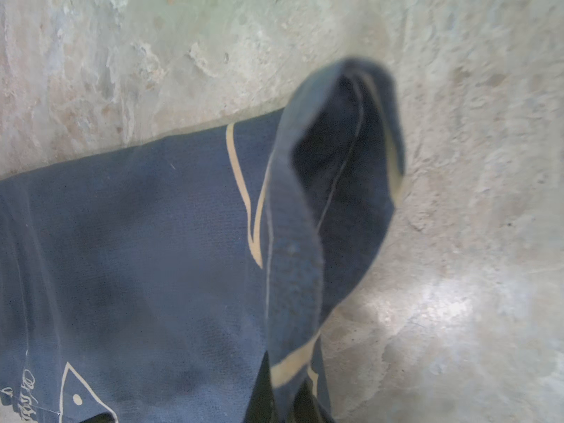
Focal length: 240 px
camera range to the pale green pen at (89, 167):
can't see any pale green pen
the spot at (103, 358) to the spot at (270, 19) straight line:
26 cm
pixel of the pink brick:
not in view
